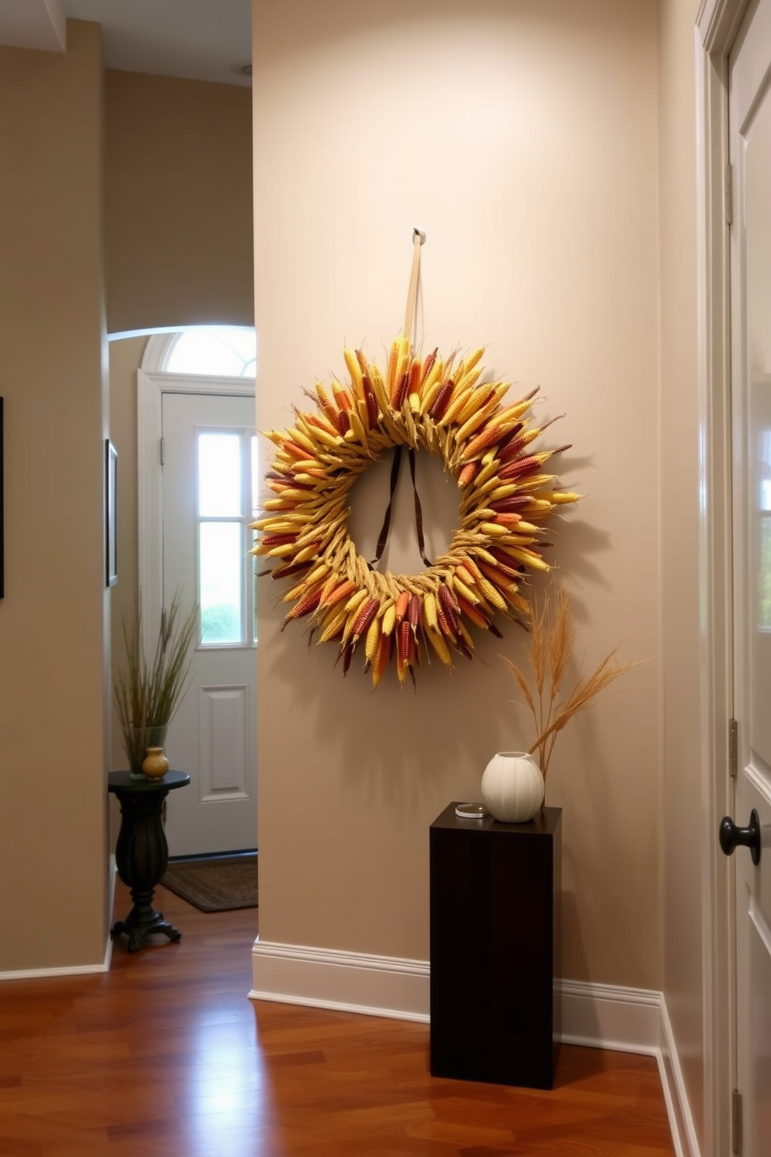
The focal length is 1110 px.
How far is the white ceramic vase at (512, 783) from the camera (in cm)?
284.6
